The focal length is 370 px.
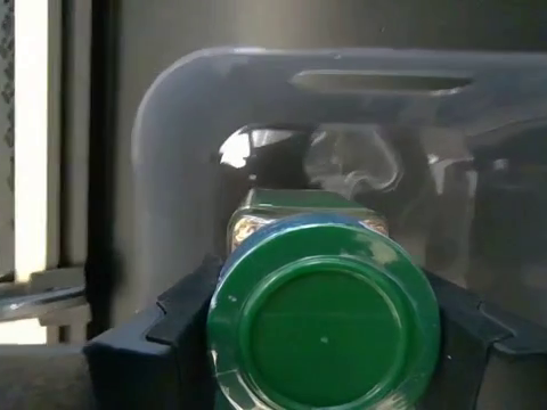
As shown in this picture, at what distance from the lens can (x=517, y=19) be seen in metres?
0.17

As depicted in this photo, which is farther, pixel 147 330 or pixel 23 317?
pixel 23 317

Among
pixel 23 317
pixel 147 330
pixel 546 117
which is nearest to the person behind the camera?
pixel 147 330

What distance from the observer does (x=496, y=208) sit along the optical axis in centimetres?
17.7

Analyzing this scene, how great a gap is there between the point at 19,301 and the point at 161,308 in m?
0.12

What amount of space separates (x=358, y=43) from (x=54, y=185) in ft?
0.50

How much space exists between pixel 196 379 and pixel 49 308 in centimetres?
12.0

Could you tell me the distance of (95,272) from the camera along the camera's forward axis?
17.5 cm

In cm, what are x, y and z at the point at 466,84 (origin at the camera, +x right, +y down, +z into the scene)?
(9.0, -5.6, 17.2)

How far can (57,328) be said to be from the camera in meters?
0.16

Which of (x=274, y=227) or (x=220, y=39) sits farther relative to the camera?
(x=220, y=39)

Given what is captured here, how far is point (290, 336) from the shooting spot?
0.07m

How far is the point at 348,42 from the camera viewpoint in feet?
0.56

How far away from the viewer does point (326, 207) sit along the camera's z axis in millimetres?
94

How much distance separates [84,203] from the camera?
16.7 centimetres

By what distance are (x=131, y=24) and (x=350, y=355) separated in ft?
0.58

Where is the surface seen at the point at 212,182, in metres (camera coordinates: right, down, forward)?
(-0.029, -0.011, 0.178)

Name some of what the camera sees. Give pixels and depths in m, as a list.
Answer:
- green-lidded jar (323, 330): 0.066 m
